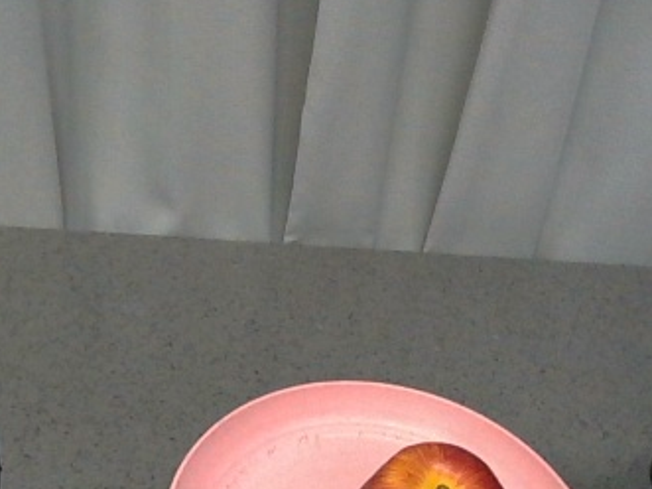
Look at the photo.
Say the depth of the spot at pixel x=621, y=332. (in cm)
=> That's 65 cm.
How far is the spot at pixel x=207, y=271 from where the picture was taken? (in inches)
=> 26 in from the camera.
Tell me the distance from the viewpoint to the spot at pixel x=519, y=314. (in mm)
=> I'd estimate 654 mm.
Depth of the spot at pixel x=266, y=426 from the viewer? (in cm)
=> 47 cm, roughly.
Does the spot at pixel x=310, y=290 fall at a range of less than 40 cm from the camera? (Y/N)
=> N
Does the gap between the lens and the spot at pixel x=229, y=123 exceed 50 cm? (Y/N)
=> Y
